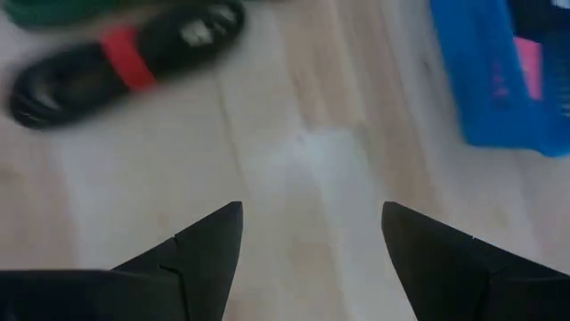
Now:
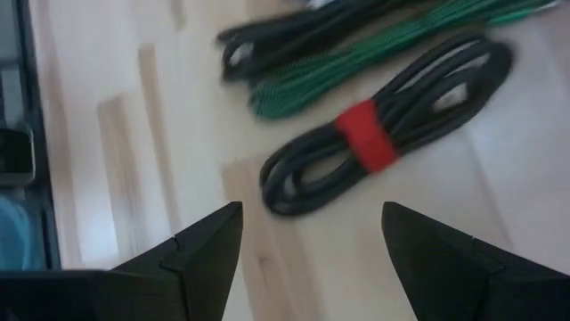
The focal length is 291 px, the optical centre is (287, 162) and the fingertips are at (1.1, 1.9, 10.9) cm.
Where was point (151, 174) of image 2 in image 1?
out of view
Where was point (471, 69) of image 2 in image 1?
[215, 16]
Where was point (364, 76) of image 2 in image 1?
[133, 4]
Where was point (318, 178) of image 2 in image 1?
[79, 92]
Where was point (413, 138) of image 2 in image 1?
[171, 65]
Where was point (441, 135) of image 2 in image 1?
[195, 65]
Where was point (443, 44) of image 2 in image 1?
out of view
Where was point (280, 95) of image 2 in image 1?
out of view
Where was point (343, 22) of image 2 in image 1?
out of view
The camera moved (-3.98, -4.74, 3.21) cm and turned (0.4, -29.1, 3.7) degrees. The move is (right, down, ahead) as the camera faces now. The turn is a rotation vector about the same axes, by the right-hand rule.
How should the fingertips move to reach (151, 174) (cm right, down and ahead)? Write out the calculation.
In image 1: out of view, so can't triangulate
Depth ~ 19.2 cm
Right of the camera = (x - centre x) * depth / focal length = (151 - 287) * 19.2 / 291 = -9.0 cm
Down from the camera = (y - centre y) * depth / focal length = (174 - 162) * 19.2 / 291 = 0.8 cm
From the fingertips = (right, down, depth) - fingertips = (-9.0, 0.8, 19.2) - (1.1, 1.9, 10.9) = (-10.1, -1.1, 8.3) cm
Between the fingers? no
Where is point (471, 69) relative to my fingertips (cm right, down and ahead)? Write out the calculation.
In image 1: (215, 16)
Lens distortion: small
Corrected for the turn = (215, 16) rotated by (-0.4, 29.1, -3.7) degrees = (357, 19)
Shift in x = 357 - 471 = -114 px
Pixels from centre = 357 - 287 = 70 px
Depth = (focal length * move right - pixels from centre * move ahead) / shift = (291 * (-3.98) - 70 * 3.21) / (-114) = (-1158.18 - 224.7) / (-114) = -1382.88 / (-114) = 12.1 cm
Right of the camera ~ 7.8 cm
Down from the camera ~ -3.9 cm
From the fingertips = (right, down, depth) - fingertips = (7.8, -3.9, 12.1) - (1.1, 1.9, 10.9) = (6.7, -5.8, 1.2) cm
Between the fingers? no
